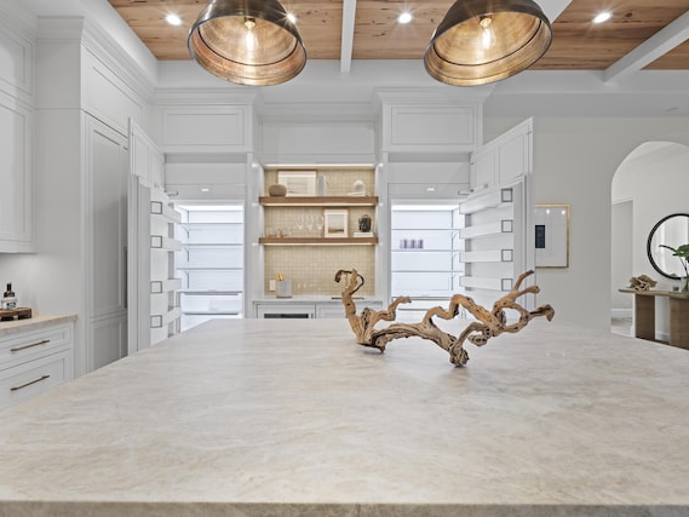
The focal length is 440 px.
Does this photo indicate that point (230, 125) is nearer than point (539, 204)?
Yes

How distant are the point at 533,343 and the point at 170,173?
140 inches

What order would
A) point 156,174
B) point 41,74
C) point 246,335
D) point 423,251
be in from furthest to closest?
1. point 423,251
2. point 156,174
3. point 41,74
4. point 246,335

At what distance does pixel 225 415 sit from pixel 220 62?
4.28 ft

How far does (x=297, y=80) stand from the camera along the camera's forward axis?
3644mm

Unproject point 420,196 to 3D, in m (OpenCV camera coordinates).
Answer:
(0.71, -0.58, 4.16)

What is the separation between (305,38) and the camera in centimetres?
334

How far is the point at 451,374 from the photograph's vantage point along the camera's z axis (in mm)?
1035

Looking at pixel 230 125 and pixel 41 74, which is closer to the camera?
pixel 41 74

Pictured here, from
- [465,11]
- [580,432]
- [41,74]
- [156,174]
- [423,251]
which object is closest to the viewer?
[580,432]

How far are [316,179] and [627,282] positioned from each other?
308 inches

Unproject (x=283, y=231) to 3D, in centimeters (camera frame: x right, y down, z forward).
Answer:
(-60, -26, 433)

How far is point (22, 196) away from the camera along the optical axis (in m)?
2.61

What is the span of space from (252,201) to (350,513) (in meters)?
3.60

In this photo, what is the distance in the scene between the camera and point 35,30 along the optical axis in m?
2.66

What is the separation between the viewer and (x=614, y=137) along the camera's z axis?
4.62 metres

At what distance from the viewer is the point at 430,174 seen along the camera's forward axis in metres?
4.18

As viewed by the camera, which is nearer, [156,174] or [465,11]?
[465,11]

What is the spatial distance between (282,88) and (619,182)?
6318 mm

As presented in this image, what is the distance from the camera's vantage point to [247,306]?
3.73 metres

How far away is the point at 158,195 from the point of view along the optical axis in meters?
3.01

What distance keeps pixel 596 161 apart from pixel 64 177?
475cm

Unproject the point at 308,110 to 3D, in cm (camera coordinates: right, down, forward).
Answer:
(-34, -139, 415)
